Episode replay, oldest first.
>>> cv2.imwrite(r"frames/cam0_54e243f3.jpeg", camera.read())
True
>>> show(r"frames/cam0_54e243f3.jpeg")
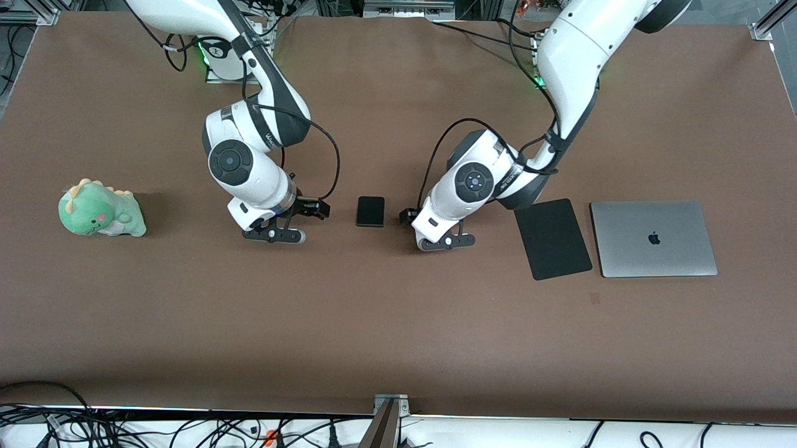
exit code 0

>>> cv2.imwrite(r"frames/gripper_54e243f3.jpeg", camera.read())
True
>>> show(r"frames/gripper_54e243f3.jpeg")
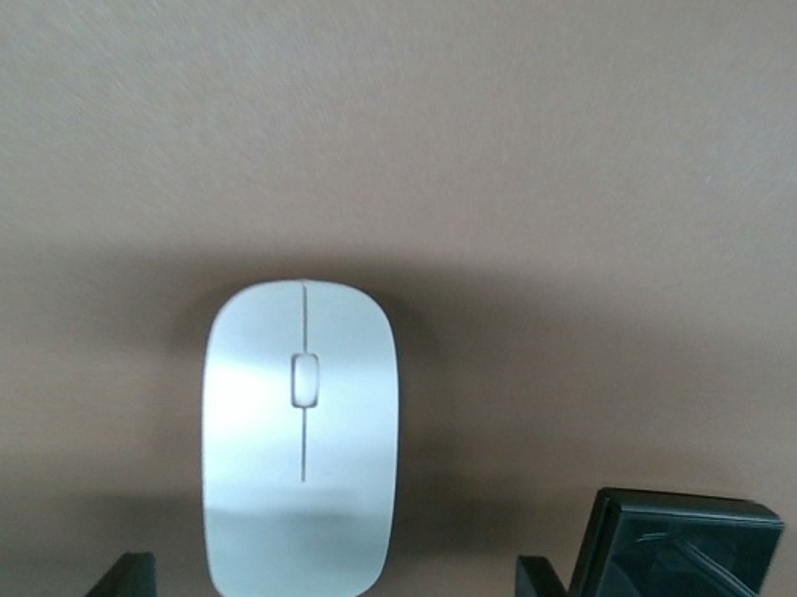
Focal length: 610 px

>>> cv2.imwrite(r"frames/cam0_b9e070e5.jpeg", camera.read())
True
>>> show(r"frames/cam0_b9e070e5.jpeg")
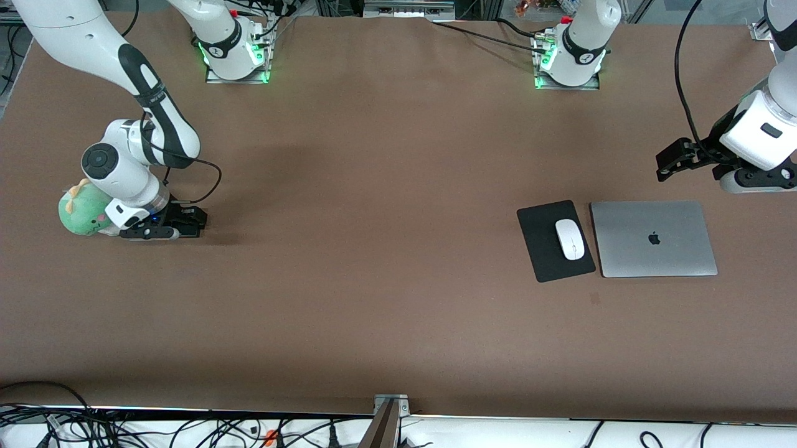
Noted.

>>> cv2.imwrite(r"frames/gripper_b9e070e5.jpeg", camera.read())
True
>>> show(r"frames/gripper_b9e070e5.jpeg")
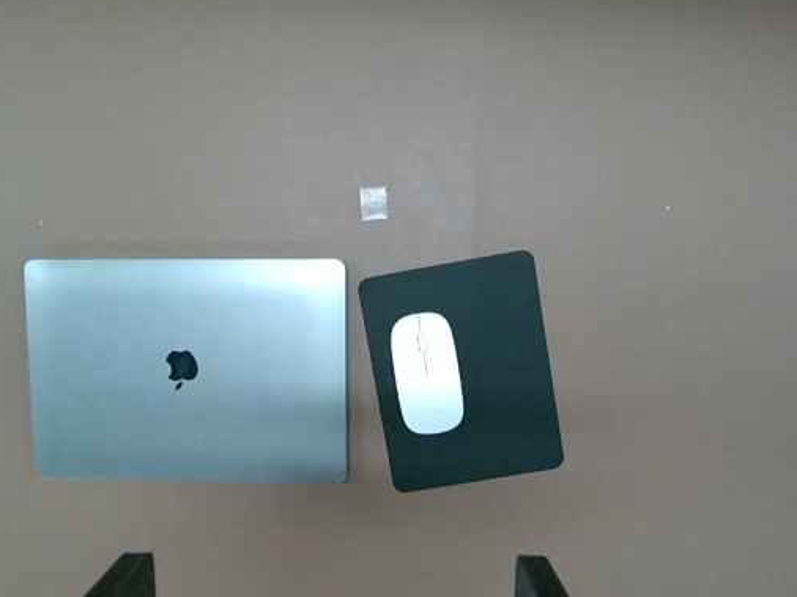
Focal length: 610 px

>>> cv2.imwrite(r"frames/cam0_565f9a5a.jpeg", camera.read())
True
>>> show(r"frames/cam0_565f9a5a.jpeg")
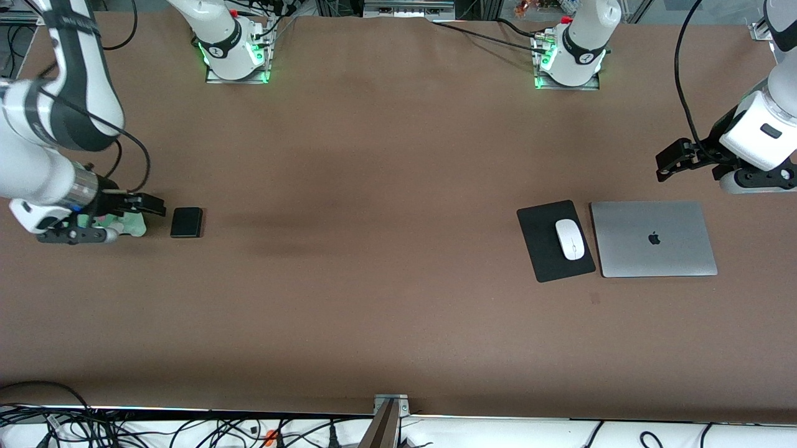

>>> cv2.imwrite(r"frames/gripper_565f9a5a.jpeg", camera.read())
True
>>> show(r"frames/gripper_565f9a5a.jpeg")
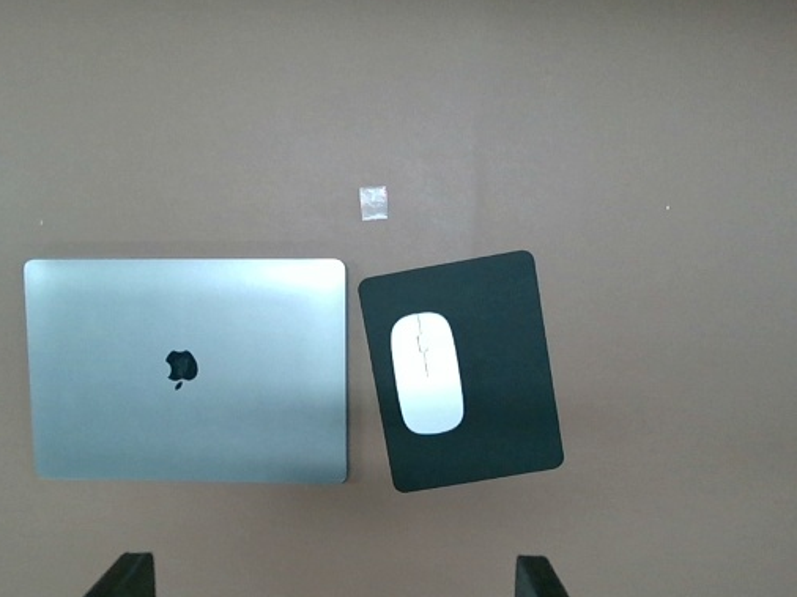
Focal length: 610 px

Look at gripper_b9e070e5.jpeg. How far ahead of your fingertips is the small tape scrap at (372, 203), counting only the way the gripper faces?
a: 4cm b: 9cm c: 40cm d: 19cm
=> c
